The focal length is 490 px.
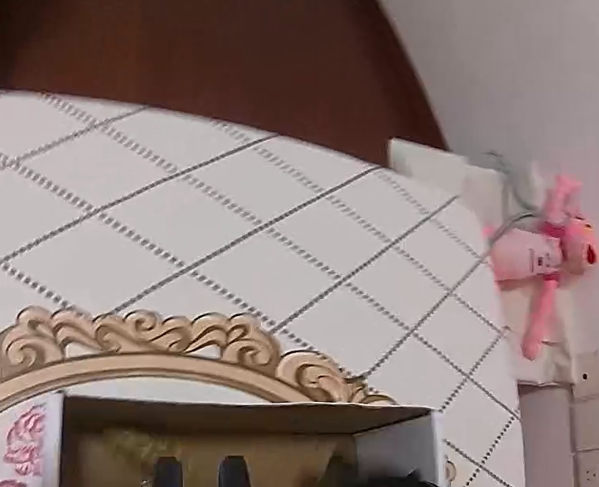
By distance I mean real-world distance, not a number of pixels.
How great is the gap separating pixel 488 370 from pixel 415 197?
15.2 cm

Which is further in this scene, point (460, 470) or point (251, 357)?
point (460, 470)

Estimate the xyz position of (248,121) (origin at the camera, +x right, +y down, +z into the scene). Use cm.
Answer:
(-9.9, -26.2, 101.5)

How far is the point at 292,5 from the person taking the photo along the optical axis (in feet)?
4.418

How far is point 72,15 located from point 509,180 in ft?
3.255

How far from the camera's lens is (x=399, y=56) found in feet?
4.459

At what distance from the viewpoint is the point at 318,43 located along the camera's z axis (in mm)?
1297

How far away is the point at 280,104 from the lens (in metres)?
1.091

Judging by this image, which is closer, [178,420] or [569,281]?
[178,420]

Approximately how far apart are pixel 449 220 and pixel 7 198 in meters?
0.344

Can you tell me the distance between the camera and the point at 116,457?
0.201 meters

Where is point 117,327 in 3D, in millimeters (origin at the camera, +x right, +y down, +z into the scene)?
(-94, 42, 235)

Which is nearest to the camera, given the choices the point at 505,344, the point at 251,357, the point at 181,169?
the point at 251,357

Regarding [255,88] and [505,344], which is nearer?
[505,344]

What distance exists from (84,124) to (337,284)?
195mm

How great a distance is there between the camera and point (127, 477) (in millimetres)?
199

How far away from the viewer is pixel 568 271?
78.1cm

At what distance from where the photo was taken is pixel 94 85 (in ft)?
2.870

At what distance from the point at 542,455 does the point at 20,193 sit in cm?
94.2

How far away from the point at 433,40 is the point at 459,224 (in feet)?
3.304

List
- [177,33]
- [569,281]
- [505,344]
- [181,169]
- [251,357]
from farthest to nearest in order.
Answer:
[177,33], [569,281], [505,344], [181,169], [251,357]

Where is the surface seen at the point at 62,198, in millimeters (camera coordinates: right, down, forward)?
(-133, -30, 254)

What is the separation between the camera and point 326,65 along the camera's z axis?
1.258 metres
